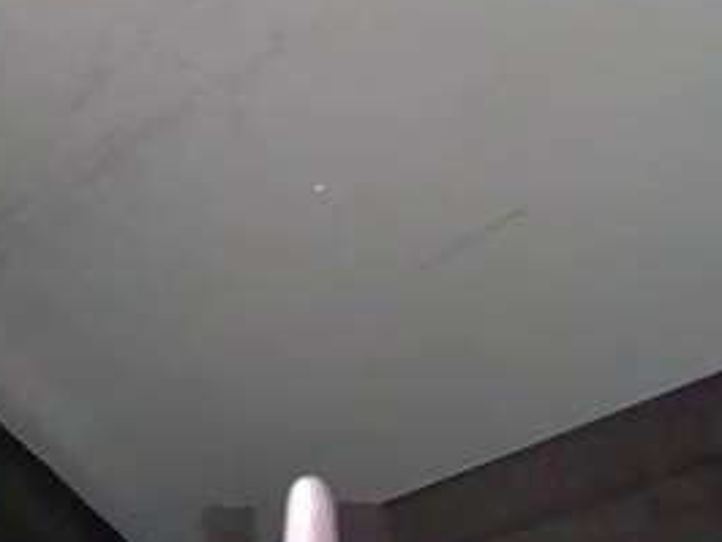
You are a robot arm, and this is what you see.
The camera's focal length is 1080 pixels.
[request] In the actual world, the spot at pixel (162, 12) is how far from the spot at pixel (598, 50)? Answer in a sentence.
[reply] Between the spot at pixel (162, 12) and the spot at pixel (598, 50), the distance is 28.3 centimeters.
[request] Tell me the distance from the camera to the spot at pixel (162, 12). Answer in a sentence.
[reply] The z-distance from the camera to the spot at pixel (162, 12) is 70.4 centimeters.
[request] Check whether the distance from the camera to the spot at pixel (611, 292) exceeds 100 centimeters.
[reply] No.
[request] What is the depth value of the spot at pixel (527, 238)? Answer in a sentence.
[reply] From the viewpoint of this photo, the spot at pixel (527, 238) is 75.4 centimeters away.
